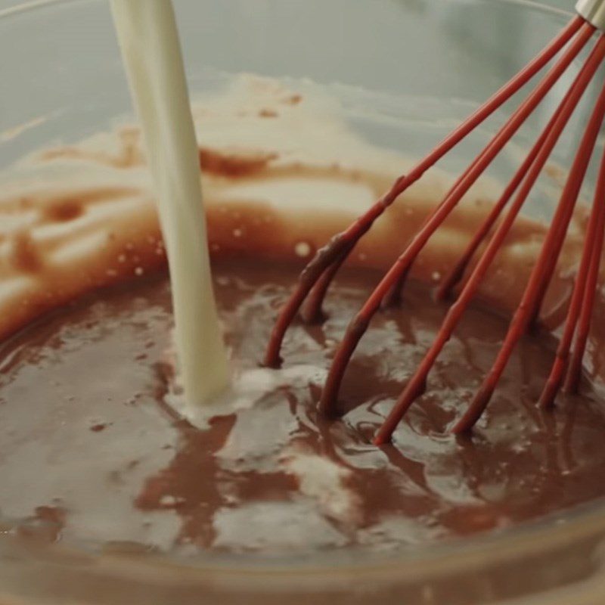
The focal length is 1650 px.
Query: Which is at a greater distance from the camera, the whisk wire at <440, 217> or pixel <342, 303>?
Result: pixel <342, 303>
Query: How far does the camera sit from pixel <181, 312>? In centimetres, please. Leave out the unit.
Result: 40.9
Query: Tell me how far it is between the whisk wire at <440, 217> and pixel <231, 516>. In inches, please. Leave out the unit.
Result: 3.2
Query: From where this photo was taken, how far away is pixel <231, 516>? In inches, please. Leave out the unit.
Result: 14.1
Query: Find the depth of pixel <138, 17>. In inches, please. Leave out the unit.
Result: 14.7
